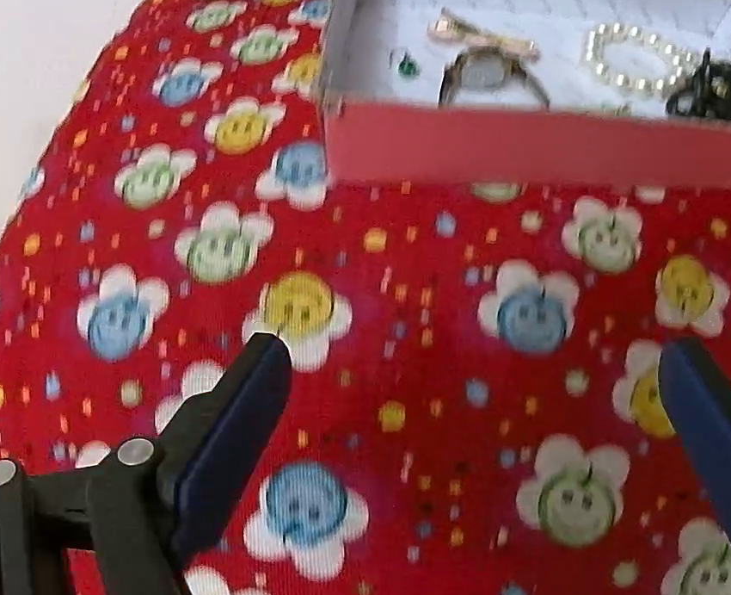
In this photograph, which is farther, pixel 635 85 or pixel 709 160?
pixel 635 85

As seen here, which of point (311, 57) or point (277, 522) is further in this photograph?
point (311, 57)

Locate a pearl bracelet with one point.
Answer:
[639,59]

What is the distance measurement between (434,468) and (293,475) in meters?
0.047

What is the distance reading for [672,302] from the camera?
0.197 m

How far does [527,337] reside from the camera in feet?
0.634

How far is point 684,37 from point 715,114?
13.5 cm

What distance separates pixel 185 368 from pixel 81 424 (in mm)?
50

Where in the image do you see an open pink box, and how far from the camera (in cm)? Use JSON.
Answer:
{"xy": [576, 150], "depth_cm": 20.4}

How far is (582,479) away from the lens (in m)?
0.164

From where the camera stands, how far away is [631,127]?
18.8cm

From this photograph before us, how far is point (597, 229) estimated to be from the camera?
0.216m

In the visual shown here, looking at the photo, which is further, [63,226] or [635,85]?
[635,85]

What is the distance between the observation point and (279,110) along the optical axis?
26.0cm

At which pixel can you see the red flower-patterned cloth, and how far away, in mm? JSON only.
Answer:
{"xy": [455, 422], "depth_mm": 179}

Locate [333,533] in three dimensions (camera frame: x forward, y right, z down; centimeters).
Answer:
(16.1, -1.3, 7.7)

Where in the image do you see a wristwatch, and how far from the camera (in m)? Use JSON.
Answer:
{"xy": [489, 75], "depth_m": 0.251}

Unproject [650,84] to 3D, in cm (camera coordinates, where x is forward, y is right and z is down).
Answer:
(25.7, 16.4, -12.1)

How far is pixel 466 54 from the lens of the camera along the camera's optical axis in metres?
0.242

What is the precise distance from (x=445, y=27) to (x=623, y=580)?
29.5 cm

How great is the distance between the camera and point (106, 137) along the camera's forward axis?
0.837 ft
